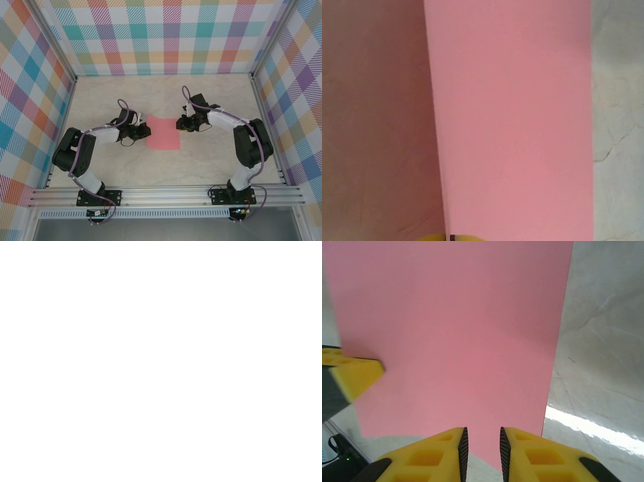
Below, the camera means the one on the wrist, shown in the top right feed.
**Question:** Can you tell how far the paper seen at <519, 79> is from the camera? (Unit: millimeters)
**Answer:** approximately 166 mm

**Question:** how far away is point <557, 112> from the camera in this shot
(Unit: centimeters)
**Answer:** approximately 19.3 cm

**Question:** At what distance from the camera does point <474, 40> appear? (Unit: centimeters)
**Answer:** approximately 14.3 cm

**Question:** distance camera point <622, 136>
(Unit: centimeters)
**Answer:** approximately 25.9 cm

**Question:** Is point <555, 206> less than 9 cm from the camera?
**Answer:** no

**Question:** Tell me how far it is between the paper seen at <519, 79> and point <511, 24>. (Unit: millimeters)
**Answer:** approximately 24 mm

